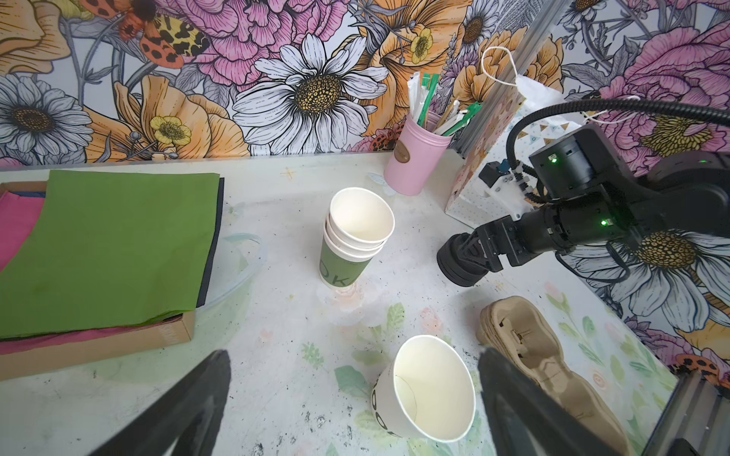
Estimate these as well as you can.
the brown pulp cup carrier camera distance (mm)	403
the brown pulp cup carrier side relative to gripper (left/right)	right
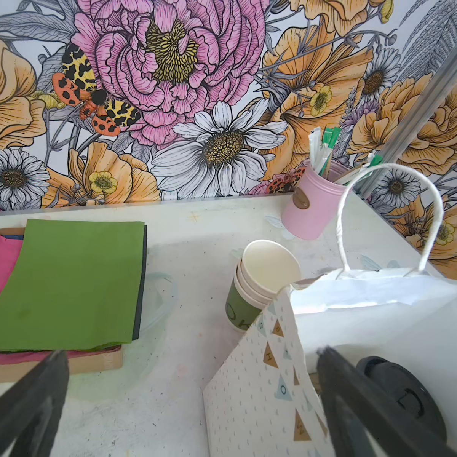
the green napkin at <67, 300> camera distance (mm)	370
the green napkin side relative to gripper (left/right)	left
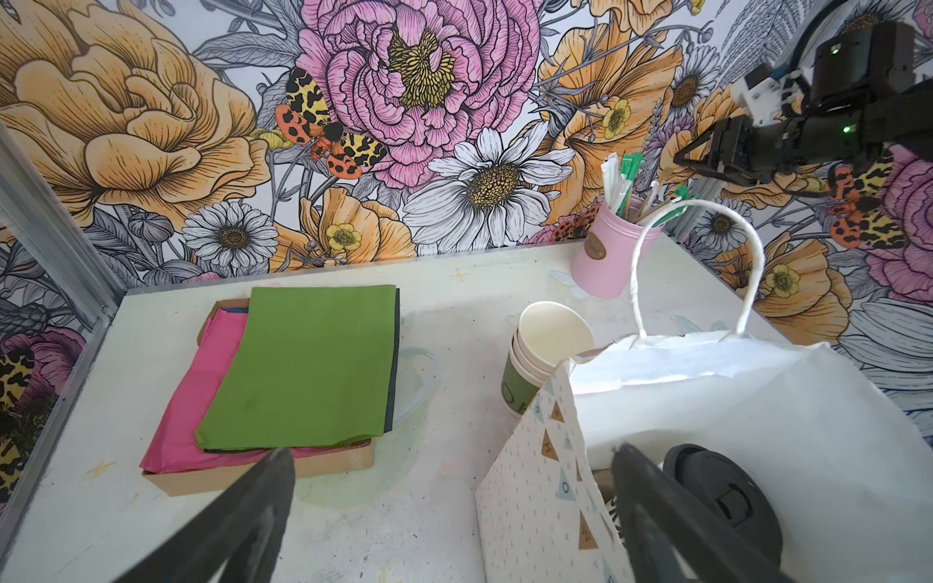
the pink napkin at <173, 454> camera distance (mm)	321
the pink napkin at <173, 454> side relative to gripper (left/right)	left
